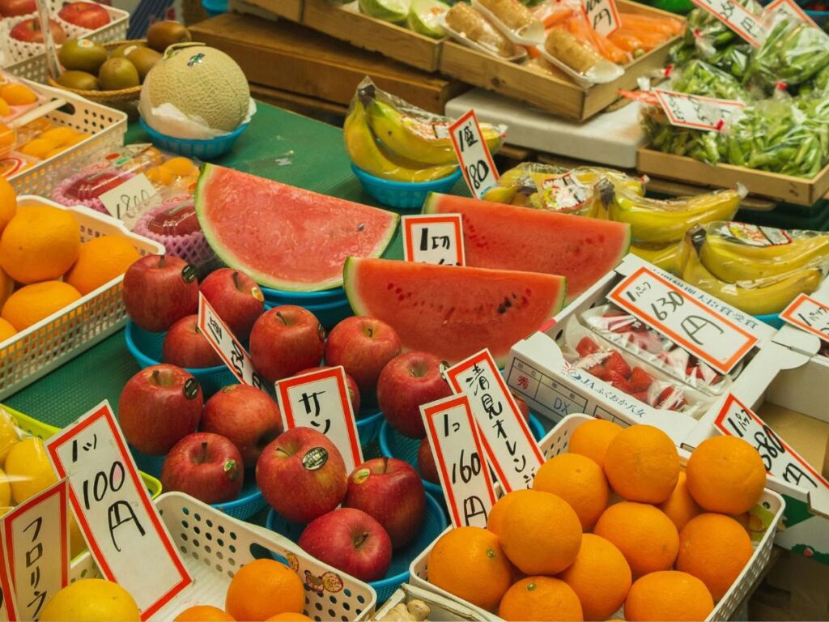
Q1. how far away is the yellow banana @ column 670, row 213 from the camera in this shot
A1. 161 cm.

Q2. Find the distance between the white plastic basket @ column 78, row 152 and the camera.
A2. 165 cm.

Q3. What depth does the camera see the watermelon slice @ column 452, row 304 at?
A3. 149 cm.

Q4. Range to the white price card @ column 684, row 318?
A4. 143 cm.

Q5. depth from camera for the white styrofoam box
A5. 192 cm.

